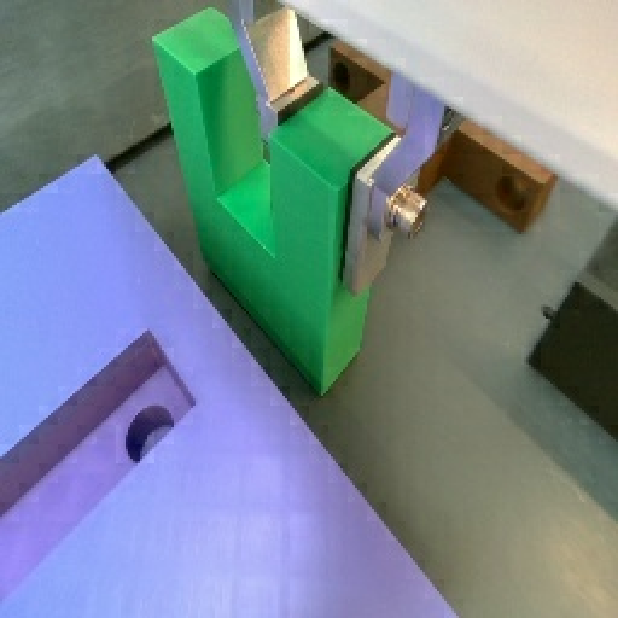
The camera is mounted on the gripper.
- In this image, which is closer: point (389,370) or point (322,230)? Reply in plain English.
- It looks like point (322,230) is nearer.
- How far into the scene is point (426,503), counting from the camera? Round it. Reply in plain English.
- Its depth is about 16 cm.
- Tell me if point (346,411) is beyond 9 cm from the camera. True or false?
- true
